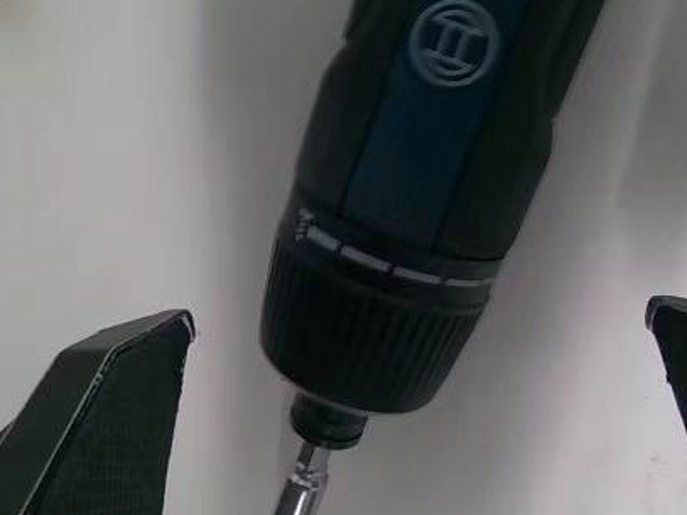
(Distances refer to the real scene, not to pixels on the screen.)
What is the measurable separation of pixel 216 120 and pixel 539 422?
0.312 ft

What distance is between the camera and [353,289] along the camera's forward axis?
10.6 centimetres

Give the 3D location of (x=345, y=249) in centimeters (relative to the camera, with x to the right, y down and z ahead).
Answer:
(0.0, -0.1, 10.5)

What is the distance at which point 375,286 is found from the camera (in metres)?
0.10

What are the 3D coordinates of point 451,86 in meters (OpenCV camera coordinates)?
(0.016, -0.025, 0.095)

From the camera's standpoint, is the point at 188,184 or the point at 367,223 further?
the point at 188,184

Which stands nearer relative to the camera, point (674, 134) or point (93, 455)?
point (93, 455)

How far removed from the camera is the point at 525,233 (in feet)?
0.42

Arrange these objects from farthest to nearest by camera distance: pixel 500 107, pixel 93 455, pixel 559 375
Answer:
pixel 559 375, pixel 500 107, pixel 93 455

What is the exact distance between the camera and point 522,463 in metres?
0.14

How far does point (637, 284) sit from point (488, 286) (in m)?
0.03

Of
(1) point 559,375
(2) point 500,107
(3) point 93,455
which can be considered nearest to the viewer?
(3) point 93,455

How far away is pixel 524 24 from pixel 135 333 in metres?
0.07

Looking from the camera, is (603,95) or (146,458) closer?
(146,458)

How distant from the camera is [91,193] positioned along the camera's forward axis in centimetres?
16.1

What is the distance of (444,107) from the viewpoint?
0.10 m

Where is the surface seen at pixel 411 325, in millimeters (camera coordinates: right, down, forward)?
(11, 11, 108)

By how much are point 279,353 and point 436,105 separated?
0.168 ft

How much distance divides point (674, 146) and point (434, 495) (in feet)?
0.29

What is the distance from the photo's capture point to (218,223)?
153 millimetres

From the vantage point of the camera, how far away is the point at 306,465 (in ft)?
0.43

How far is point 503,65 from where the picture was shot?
0.306 feet

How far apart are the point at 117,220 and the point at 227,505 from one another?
0.250 feet
